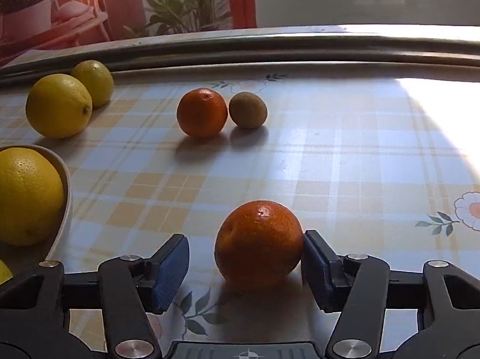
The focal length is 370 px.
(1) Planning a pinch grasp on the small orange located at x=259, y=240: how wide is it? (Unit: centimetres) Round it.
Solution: Close to 3 cm.
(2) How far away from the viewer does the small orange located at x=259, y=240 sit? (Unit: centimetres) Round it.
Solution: Approximately 13 cm.
